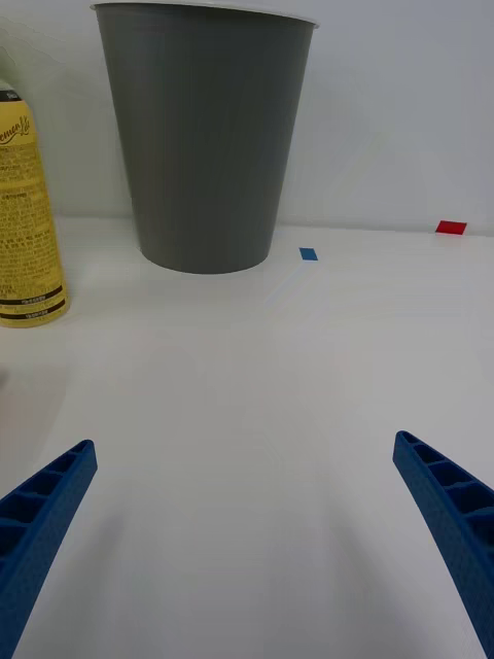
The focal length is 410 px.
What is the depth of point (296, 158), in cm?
54.9
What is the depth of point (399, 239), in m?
0.576
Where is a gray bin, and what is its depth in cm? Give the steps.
Position in the image: (206, 122)
Opposite edges: (177, 268), (206, 6)
Size in pixels = sqrt((206 - 177)^2 + (268 - 6)^2) = 264 px
True size ≈ 22.6 cm
Depth = focal length * true size / size in pixels = 410 * 22.6 / 264 = 35.1 cm
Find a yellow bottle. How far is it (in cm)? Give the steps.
Position in the image: (31, 275)
Opposite edges: (34, 126), (34, 325)
Size in pixels = 325 - 126 = 199 px
True size ≈ 15.0 cm
Depth = focal length * true size / size in pixels = 410 * 15.0 / 199 = 30.9 cm
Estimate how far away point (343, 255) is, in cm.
50.9
